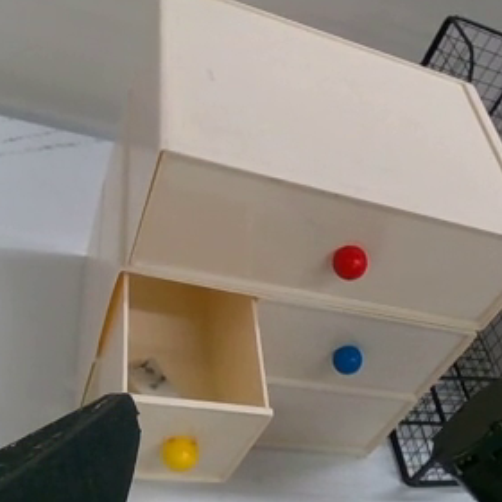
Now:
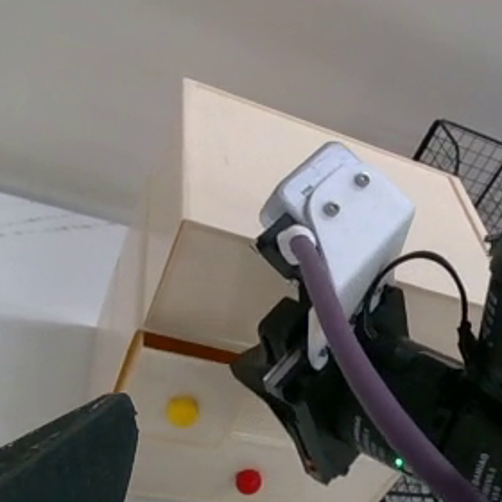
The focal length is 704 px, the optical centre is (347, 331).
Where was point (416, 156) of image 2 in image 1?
[426, 60]
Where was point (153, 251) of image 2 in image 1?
[133, 182]
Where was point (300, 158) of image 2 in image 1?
[294, 68]
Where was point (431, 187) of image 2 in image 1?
[443, 97]
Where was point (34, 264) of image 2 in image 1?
[17, 189]
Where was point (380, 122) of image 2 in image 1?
[387, 20]
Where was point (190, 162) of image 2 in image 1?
[169, 79]
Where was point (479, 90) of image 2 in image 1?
out of view
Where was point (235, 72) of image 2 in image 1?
out of view
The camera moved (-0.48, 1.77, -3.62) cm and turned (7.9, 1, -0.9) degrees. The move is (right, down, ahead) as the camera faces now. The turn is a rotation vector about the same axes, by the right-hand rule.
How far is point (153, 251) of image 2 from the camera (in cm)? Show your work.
Match in image 1: (133, 182)
Lens distortion: small
Without the rotation = (133, 182) rotated by (-7.9, -1, 0.9) degrees = (125, 277)
Disparity in x = 125 − 153 = -28 px
Pixels from centre = 125 − 347 = -222 px
Depth = (focal length × move right − pixels from centre × move ahead) / disparity = (704 × (-0.48) − (-222) × (-3.62)) / (-28) = (-337.92 − 803.64) / (-28) = -1141.56 / (-28) = 40.8 cm
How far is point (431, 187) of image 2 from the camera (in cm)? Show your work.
Match in image 1: (443, 97)
Lens distortion: small
Without the rotation = (443, 97) rotated by (-7.9, -1, 0.9) degrees = (430, 202)
Disparity in y = 202 − 187 = 15 px
Pixels from centre = 202 − 331 = -129 px
Depth = (focal length × move down − pixels from centre × move ahead) / disparity = (704 × 1.77 − (-129) × (-3.62)) / 15 = (1246.08 − 466.98) / 15 = 779.1 / 15 = 51.9 cm
